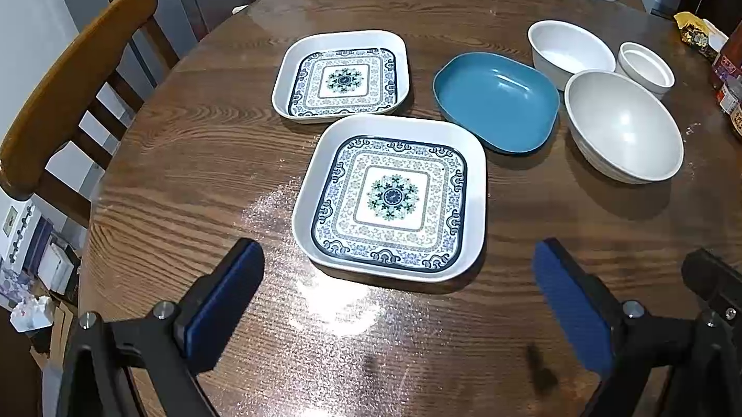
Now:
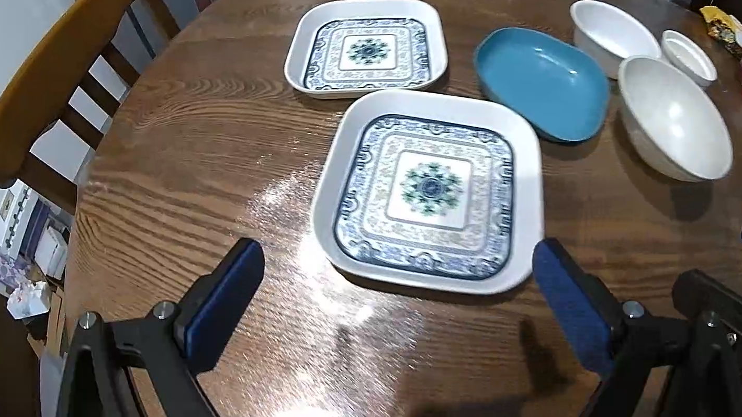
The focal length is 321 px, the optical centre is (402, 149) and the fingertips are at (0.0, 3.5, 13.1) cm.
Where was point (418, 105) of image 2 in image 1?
[384, 127]
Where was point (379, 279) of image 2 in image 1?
[348, 270]
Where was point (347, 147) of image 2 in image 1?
[323, 164]
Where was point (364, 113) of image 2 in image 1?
[338, 135]
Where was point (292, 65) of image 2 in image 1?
[278, 94]
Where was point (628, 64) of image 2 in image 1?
[576, 80]
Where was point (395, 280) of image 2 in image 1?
[361, 271]
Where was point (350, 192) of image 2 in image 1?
[325, 201]
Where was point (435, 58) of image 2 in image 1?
[401, 84]
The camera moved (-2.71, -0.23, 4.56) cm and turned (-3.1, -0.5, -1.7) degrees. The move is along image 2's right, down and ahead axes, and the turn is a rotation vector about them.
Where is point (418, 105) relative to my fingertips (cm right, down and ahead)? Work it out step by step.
Match in image 1: (384, 127)
Lens distortion: small
Corrected for the turn = (384, 127) rotated by (3.1, 0.5, 1.7) degrees = (388, 109)
Parallax in x = 388 - 418 = -30 px
Pixels from centre = 388 - 402 = -14 px
Depth = (focal length * move right - pixels from centre * move ahead) / parallax = (321 * (-2.71) - (-14) * 4.56) / (-30) = (-869.91 - (-63.84)) / (-30) = -806.07 / (-30) = 26.9 cm
Right of the camera = (x - centre x) * depth / focal length = (418 - 402) * 26.9 / 321 = 1.3 cm
Down from the camera = (y - centre y) * depth / focal length = (105 - 149) * 26.9 / 321 = -3.7 cm
From the fingertips = (right, down, depth) - fingertips = (1.3, -3.7, 26.9) - (0.0, 3.5, 13.1) = (1.3, -7.2, 13.8) cm
Between the fingers? no
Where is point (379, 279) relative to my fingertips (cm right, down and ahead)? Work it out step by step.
Match in image 1: (348, 270)
Lens distortion: too large to triangulate
Depth ≈ 18.0 cm
Right of the camera ≈ -1.4 cm
Down from the camera ≈ 7.7 cm
From the fingertips = (right, down, depth) - fingertips = (-1.4, 7.7, 18.0) - (0.0, 3.5, 13.1) = (-1.4, 4.2, 4.9) cm
Between the fingers? no
